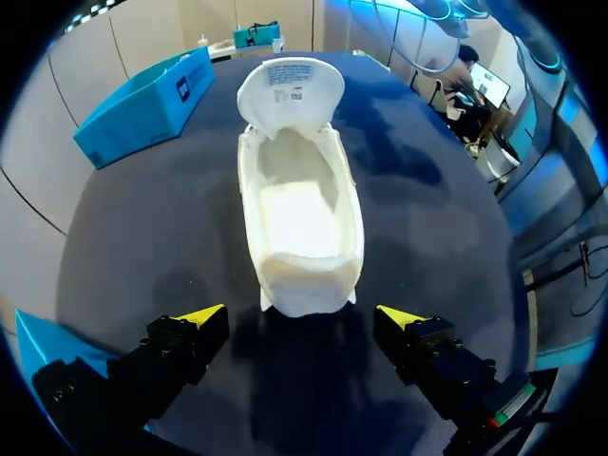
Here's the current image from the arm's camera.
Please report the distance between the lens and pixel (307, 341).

177 mm.

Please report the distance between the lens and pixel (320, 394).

152 mm.

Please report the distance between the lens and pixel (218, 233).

227 mm.

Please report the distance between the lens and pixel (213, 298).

193 mm.

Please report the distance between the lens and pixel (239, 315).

187 mm.

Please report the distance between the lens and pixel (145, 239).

221 mm.

